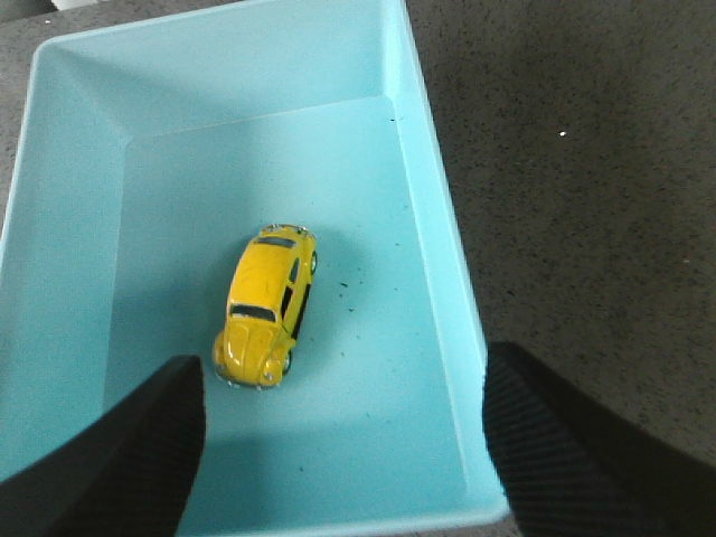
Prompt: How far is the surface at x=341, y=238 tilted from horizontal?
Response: 1 deg

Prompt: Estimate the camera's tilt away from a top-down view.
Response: 24 deg

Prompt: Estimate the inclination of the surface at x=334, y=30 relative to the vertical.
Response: 3 deg

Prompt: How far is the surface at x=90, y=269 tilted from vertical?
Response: 1 deg

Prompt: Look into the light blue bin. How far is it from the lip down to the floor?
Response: 10.3 cm

